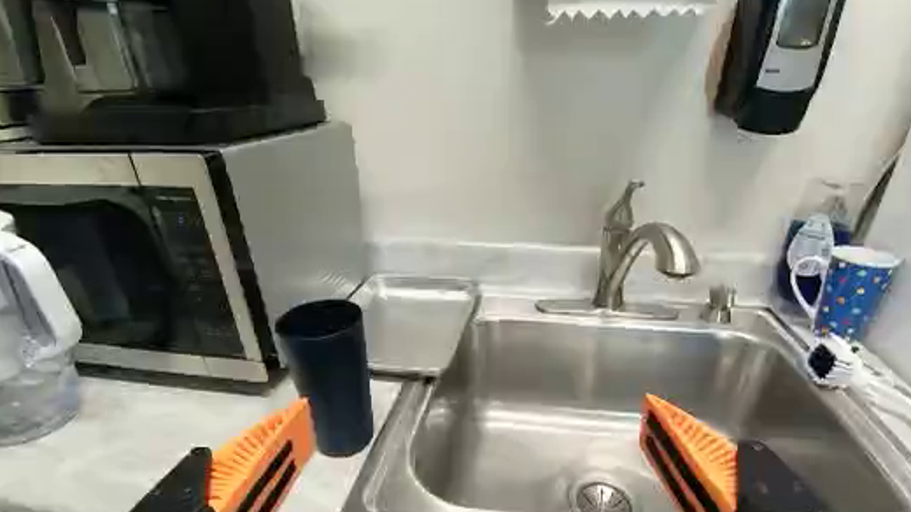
The dark cup at pixel (326, 384) is approximately 8 centimetres in width.
The camera is separated from the dark cup at pixel (326, 384) by 44 centimetres.
From the camera's viewpoint, the farther of the shallow metal tray at pixel (417, 328) and the desk at pixel (109, 463) is the shallow metal tray.
Looking at the sink at pixel (501, 404) and the faucet at pixel (615, 251), the camera sits closer to the faucet.
Tip to tip, the dark cup at pixel (326, 384) measures about 18 centimetres.
The actual distance between the shallow metal tray at pixel (417, 328) and the desk at pixel (109, 463) is close to 44 centimetres.
